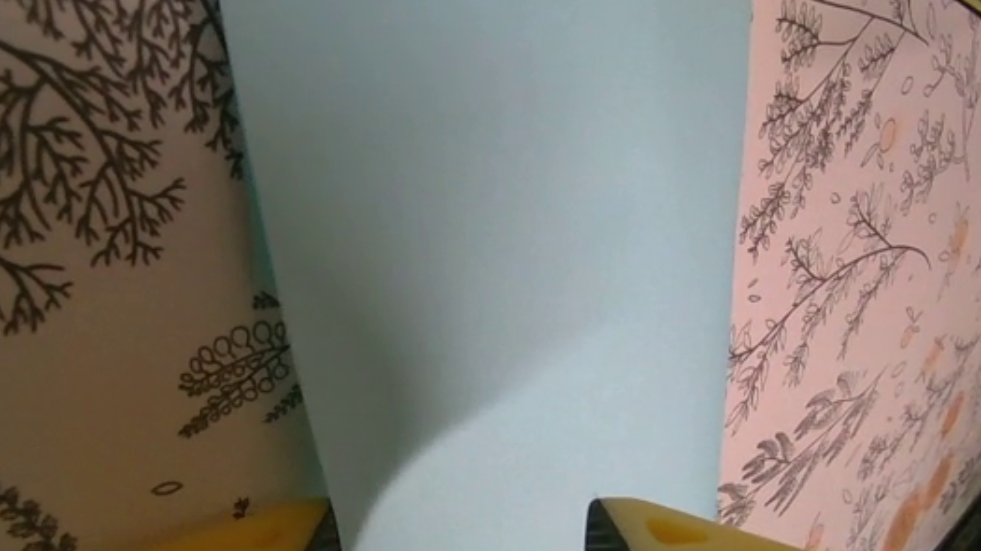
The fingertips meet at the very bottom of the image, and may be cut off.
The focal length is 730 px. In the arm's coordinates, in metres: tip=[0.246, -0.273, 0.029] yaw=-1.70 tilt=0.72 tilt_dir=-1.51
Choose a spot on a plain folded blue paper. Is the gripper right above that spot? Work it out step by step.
Plain folded blue paper: pixel (486, 152)
Going straight down, the gripper lands at: (397, 477)
Error right in the picture ≈ 0.016 m
Error up in the picture ≈ 0.045 m
Picture right, in the arm's axes = (cos(yaw), sin(yaw)) = (cos(-1.70), sin(-1.70)) = (-0.129, -0.992)
Picture up, in the arm's axes = (-sin(yaw), cos(yaw)) = (0.992, -0.129)
Move = error right × picture right + error up × picture up = 0.016 × (-0.129, -0.992) + 0.045 × (0.992, -0.129) = (0.043, -0.022) m
New position = tip + move = (0.246, -0.273) + (0.043, -0.022) = (0.289, -0.295) m
Length of the move = √(0.043² + (-0.022)²) = 0.048 m
Lined up (within 0.02 m)? 0.048 ≥ 0.02, so no
